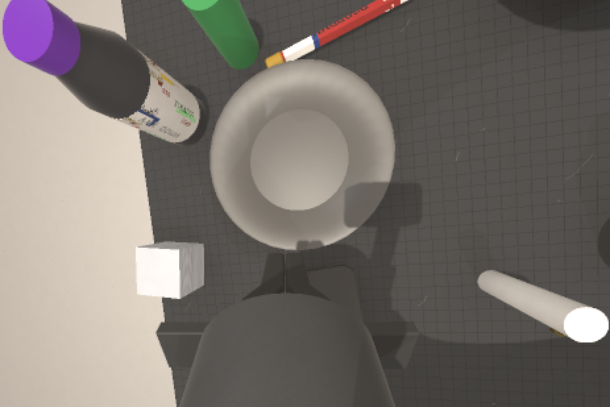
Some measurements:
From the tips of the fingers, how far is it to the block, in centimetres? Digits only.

11.6

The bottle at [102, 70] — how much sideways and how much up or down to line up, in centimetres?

left 10.0, up 9.5

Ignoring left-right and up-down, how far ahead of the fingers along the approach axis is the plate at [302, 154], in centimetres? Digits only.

10.4

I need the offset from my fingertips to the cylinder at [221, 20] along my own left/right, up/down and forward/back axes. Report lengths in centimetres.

left 4.3, up 12.4, forward 9.9

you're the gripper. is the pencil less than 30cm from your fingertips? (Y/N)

Y

